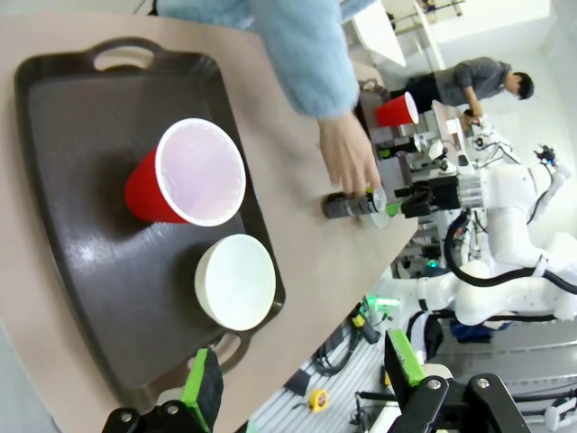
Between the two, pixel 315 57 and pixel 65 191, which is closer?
pixel 65 191

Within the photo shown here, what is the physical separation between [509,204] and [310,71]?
19.29 inches

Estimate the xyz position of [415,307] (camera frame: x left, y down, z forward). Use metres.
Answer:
(-0.438, 0.296, 1.047)

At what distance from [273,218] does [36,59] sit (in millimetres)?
399

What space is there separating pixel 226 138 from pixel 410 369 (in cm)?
26.4

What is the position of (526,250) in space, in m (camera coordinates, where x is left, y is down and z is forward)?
(-0.489, 0.059, 0.547)

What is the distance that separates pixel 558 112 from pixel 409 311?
14.922 feet

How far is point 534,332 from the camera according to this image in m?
2.69

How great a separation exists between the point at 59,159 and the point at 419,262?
10.302 ft

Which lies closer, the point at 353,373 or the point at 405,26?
the point at 353,373

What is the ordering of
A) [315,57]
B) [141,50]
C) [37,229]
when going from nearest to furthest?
[37,229], [141,50], [315,57]

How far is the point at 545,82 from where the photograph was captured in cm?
336.8

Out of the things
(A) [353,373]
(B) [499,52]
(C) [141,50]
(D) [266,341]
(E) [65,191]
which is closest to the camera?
(E) [65,191]

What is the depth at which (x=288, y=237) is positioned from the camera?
1.761 ft

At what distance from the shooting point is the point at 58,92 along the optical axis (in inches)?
10.33

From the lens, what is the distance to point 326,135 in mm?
500

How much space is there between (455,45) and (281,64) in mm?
4323

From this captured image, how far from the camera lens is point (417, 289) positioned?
3.384 ft

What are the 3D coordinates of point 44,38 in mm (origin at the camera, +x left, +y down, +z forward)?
(266, -200, 243)

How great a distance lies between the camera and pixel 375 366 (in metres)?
1.07

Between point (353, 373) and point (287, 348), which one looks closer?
point (287, 348)

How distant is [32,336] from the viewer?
0.22 m

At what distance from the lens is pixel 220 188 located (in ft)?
1.06
